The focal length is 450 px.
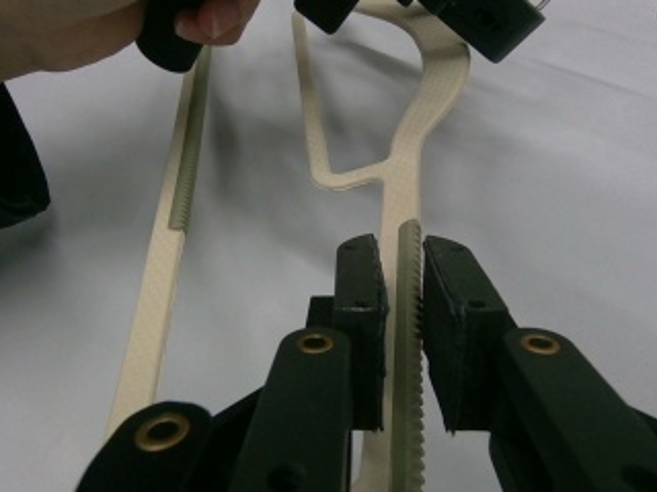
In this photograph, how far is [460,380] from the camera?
0.07 metres

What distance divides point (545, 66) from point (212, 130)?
6.78 inches

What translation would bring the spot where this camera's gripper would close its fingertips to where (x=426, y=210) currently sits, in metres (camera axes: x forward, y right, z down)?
(0.076, 0.025, -0.022)

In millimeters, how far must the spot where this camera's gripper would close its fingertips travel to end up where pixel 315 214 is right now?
88

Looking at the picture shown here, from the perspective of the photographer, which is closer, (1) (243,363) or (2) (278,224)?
(1) (243,363)

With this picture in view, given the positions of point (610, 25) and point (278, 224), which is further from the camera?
point (610, 25)

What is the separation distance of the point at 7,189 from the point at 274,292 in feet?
0.38

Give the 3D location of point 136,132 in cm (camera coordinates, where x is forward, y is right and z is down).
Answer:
(23.9, -9.9, -5.9)

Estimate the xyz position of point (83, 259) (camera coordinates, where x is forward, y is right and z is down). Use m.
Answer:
(0.202, -0.106, 0.006)

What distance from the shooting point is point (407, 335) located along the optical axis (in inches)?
3.49

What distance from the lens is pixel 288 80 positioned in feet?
0.79

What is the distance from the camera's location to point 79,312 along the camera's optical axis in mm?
188

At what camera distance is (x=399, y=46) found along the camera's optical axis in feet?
0.80

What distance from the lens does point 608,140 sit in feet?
0.62

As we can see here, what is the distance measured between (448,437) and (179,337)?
10.4 centimetres

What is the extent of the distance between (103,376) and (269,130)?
131 millimetres

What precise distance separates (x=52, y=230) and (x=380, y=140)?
15.7 cm

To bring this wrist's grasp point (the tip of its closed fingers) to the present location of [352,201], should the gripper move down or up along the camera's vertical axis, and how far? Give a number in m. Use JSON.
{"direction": "up", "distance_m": 0.026}

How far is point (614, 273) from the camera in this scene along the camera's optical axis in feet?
0.52

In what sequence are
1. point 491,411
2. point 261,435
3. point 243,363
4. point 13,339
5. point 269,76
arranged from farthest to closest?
point 269,76
point 13,339
point 243,363
point 491,411
point 261,435

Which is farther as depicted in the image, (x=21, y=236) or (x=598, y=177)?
(x=21, y=236)

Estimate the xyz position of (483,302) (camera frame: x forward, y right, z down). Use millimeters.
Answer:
(71, 25, 9)

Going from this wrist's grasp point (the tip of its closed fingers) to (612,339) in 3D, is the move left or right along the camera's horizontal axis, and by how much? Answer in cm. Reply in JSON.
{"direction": "right", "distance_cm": 8.2}

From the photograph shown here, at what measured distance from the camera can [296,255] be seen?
18.6cm

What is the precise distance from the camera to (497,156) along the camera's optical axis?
0.20 metres

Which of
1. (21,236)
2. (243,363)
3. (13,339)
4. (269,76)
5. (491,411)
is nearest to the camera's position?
(491,411)

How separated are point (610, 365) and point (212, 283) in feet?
0.49
